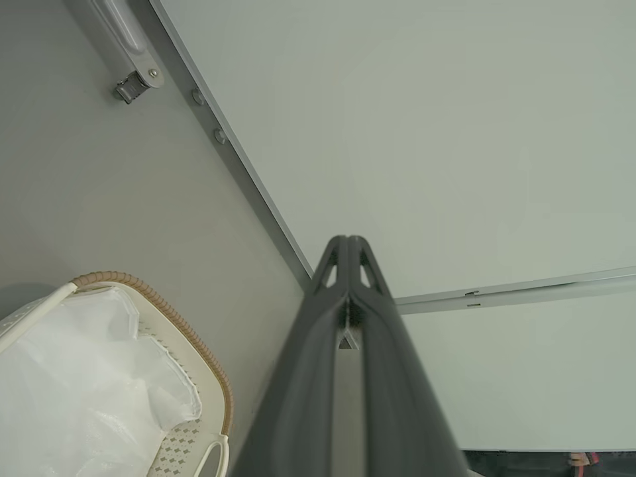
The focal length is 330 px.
Question: What's the z-distance of the spot at 572,442 from the camera (centimetres)?
Answer: The camera is 119.0 cm from the spot at 572,442.

Question: From the camera's point of view, which is nearer: the spot at 509,166 or the spot at 534,428?
Answer: That's the spot at 509,166.

Question: Tell me the distance between the spot at 258,50 and the spot at 172,202. [centimetres]
Answer: It comes to 32.6 cm.

Question: At what distance from the camera does the spot at 534,421 appear (centimetres)?
Answer: Roughly 115.2 cm.

Question: In this image, is the spot at 111,92 over 30 cm away from the camera?
Answer: yes

